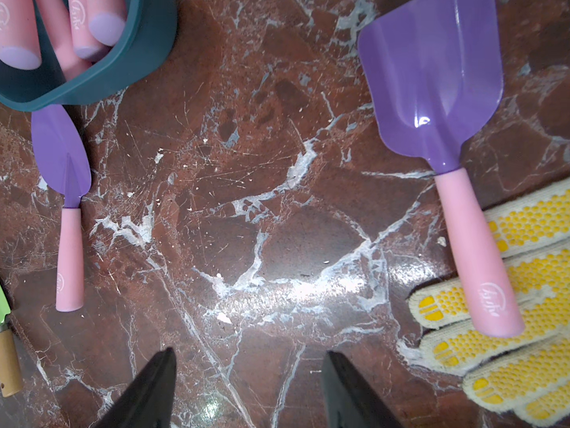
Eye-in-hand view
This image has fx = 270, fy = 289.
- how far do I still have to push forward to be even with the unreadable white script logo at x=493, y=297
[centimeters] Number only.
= 6.5
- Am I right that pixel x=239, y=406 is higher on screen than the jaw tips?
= no
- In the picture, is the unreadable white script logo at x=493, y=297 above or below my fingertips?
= above
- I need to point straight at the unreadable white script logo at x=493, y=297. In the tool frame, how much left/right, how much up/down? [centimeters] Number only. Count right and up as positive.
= (15.2, -3.2)
